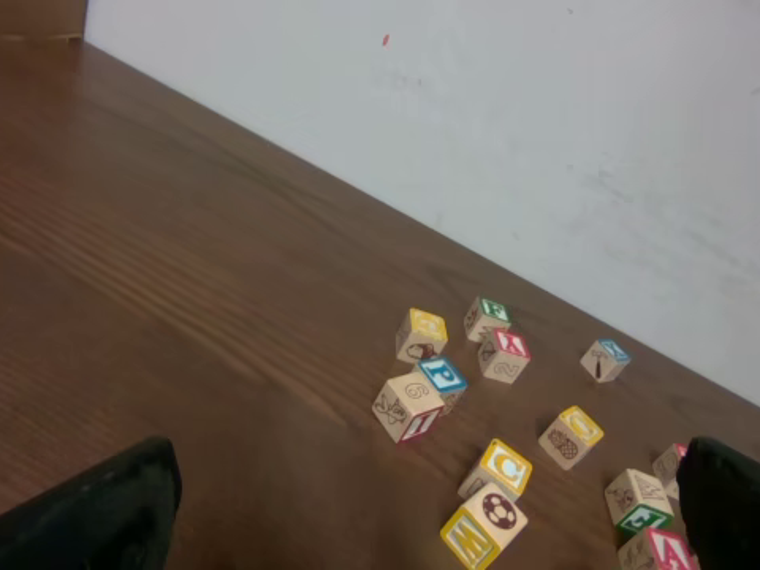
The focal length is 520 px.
the yellow-faced cube at <423, 338> separation from fingertips (cm) ... 29.3
the plain cube at <409, 402> depth value (cm) ... 31.9
the plain cube at <409, 402> L-R distance from jaws (cm) ... 0.9 to the left
